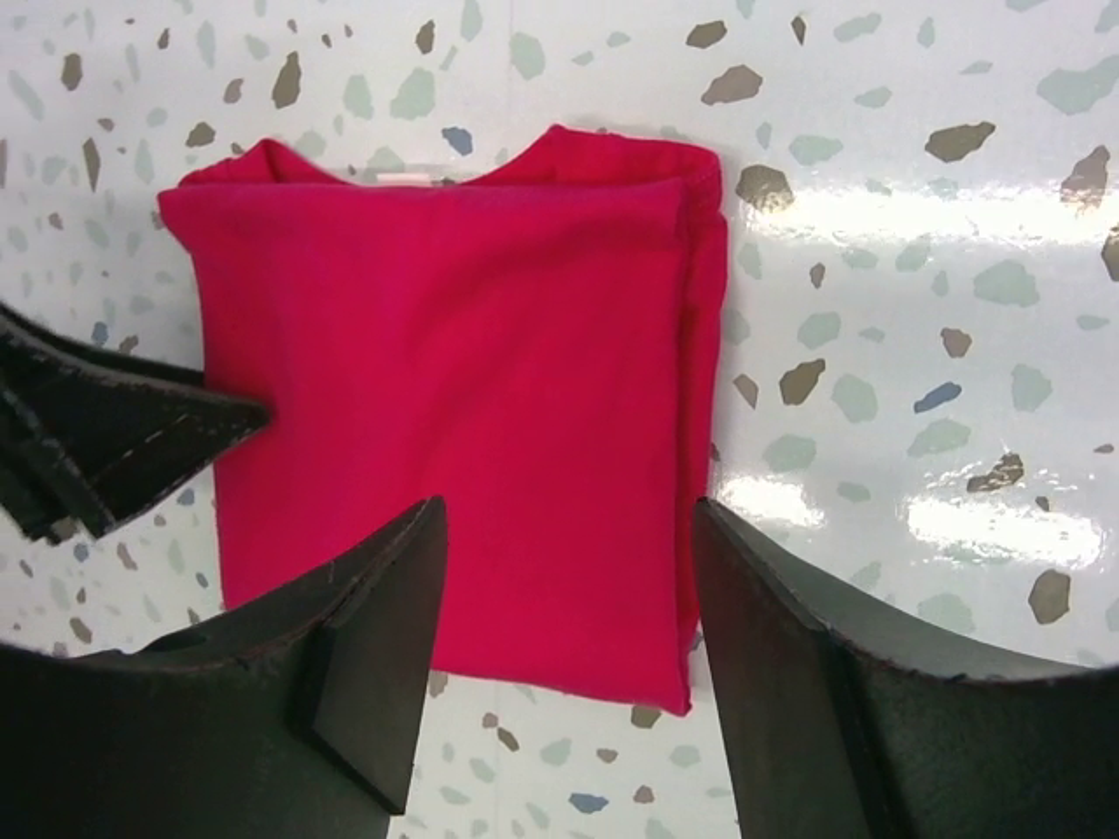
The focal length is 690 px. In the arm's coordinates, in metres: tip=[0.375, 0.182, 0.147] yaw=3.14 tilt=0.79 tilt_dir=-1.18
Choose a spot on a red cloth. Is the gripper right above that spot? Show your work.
Red cloth: pixel (495, 341)
Spot straight below the gripper: (684, 432)
Offset right in the picture ≈ -0.074 m
Offset up in the picture ≈ 0.033 m
Picture right, in the arm's axes = (cos(yaw), sin(yaw)) = (cos(3.14), sin(3.14)) = (-1.000, 0.002)
Picture up, in the arm's axes = (-sin(yaw), cos(yaw)) = (-0.002, -1.000)
Move = offset right × picture right + offset up × picture up = -0.074 × (-1.000, 0.002) + 0.033 × (-0.002, -1.000) = (0.074, -0.033) m
Goal = tip + move = (0.375, 0.182) + (0.074, -0.033) = (0.449, 0.149) m
Length of the move = √(0.074² + (-0.033)²) = 0.081 m
Lined up (within 0.02 m)? 0.081 ≥ 0.02, so no
